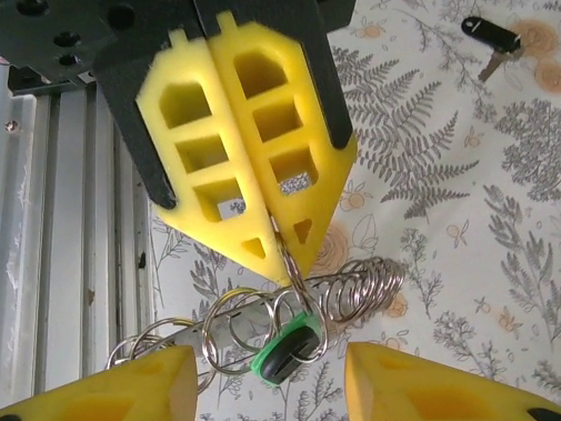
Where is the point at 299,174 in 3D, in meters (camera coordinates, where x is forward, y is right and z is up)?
(0.117, 0.005, 0.010)

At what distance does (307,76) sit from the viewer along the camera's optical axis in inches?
3.88

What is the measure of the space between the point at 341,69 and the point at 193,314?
0.219 metres

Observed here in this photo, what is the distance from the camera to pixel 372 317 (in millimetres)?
273

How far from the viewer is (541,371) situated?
26.1cm

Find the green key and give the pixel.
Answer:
(286, 353)

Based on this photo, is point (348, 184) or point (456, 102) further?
point (456, 102)

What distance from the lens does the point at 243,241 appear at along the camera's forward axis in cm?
10.6

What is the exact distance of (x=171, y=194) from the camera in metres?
0.102

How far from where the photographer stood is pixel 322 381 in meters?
0.261

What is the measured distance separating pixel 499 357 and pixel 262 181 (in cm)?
23.1

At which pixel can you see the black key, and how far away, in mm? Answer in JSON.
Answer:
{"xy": [491, 36], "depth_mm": 350}

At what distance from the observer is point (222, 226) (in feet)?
0.340

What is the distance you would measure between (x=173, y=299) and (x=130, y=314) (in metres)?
0.030

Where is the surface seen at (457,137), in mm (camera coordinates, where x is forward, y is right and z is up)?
(321, 130, 54)

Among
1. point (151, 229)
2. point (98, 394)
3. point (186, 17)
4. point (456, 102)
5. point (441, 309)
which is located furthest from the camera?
point (456, 102)

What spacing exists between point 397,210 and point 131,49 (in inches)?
9.35

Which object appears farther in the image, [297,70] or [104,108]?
[104,108]

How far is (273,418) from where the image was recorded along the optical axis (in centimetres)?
25.3
